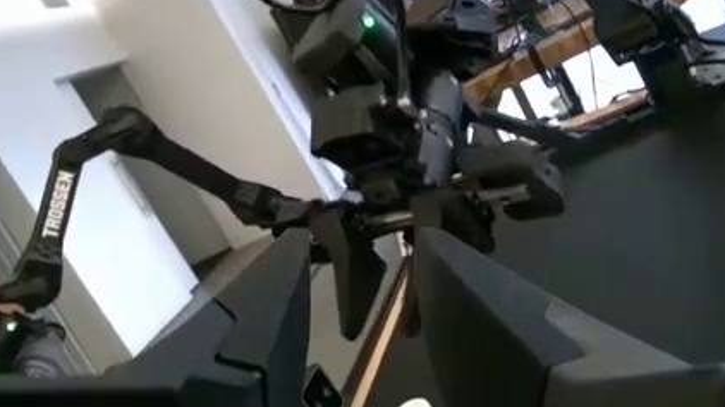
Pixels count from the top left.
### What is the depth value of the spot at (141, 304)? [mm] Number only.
3859

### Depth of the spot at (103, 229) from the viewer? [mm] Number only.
3814

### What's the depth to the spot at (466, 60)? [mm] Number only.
424

